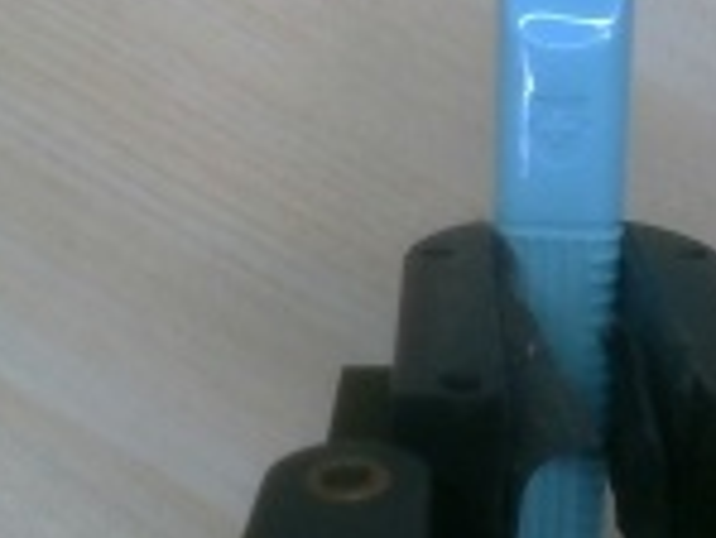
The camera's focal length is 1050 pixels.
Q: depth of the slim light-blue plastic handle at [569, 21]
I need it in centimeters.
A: About 7.6cm.
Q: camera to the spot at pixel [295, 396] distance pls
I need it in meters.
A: Looks like 0.150m.
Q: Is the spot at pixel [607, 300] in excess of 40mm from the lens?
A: yes
